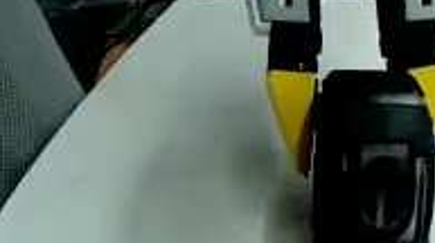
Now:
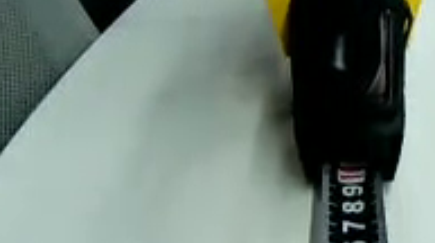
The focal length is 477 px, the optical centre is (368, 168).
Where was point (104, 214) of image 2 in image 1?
out of view
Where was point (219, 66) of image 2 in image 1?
[212, 141]
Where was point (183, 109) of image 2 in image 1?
[179, 193]
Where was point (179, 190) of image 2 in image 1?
out of view
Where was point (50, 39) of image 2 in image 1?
[35, 92]
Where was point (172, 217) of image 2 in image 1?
out of view
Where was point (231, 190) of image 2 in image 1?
out of view
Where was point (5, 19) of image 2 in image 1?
out of view
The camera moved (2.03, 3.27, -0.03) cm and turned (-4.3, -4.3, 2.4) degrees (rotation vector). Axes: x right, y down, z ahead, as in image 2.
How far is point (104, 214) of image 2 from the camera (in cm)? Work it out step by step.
In image 1: out of view, so can't triangulate
Depth by eye ≈ 19.2 cm
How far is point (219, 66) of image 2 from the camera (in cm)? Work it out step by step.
In image 1: (212, 141)
Lens distortion: too large to triangulate
Depth by eye ≈ 29.0 cm
